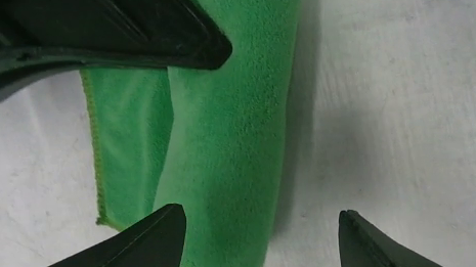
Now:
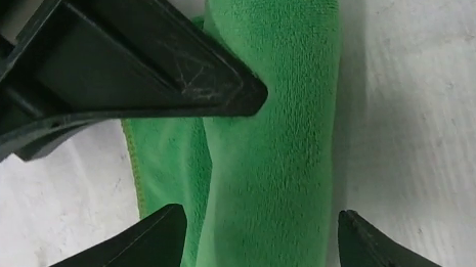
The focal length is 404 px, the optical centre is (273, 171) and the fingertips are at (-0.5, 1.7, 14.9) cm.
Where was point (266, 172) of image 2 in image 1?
[228, 118]
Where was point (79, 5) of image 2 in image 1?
out of view
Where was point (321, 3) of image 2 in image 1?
out of view
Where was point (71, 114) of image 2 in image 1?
[42, 47]
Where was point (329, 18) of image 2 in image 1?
out of view
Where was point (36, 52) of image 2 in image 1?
out of view
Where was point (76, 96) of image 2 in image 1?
[46, 33]
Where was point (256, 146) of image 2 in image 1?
[219, 95]
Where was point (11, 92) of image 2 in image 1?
out of view
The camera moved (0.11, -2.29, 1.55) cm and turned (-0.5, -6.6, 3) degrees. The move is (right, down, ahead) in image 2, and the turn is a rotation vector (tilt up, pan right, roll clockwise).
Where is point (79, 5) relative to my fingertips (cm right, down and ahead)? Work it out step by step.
In image 1: out of view, so can't triangulate
Depth ≈ 14.3 cm
Right of the camera = (x - centre x) * depth / focal length = (79 - 273) * 14.3 / 404 = -6.9 cm
Down from the camera = (y - centre y) * depth / focal length = (5 - 171) * 14.3 / 404 = -5.9 cm
From the fingertips = (right, down, depth) - fingertips = (-6.9, -5.9, 14.3) - (-0.5, 1.7, 14.9) = (-6.4, -7.6, -0.6) cm
Would closing now pinch that exact spot? no
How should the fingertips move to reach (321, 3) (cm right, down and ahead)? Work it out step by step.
In image 1: out of view, so can't triangulate
Depth ≈ 15.7 cm
Right of the camera = (x - centre x) * depth / focal length = (321 - 273) * 15.7 / 404 = 1.9 cm
Down from the camera = (y - centre y) * depth / focal length = (3 - 171) * 15.7 / 404 = -6.5 cm
From the fingertips = (right, down, depth) - fingertips = (1.9, -6.5, 15.7) - (-0.5, 1.7, 14.9) = (2.4, -8.2, 0.8) cm
Would closing now pinch that exact spot? no
